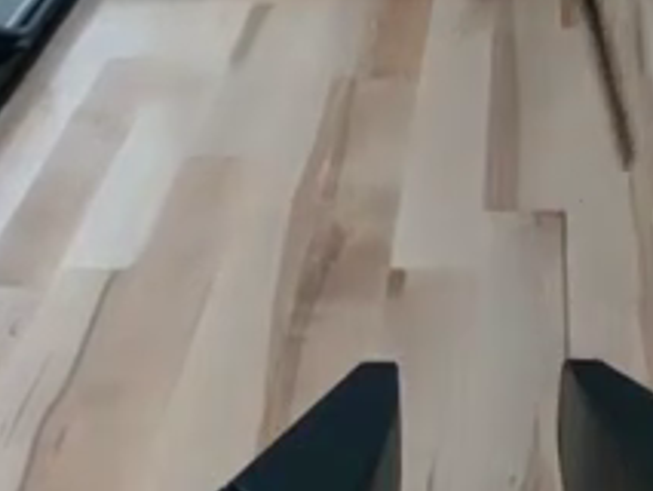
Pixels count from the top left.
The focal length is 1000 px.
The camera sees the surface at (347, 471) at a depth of 7.8 cm.
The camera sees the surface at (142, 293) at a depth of 51.0 cm.
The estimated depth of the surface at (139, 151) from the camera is 60.5 cm.
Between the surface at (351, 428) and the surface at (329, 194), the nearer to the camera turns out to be the surface at (351, 428).
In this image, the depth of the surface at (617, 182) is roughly 52.0 cm.
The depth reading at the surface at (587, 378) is 9.9 cm.
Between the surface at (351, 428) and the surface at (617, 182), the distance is 46.3 cm.
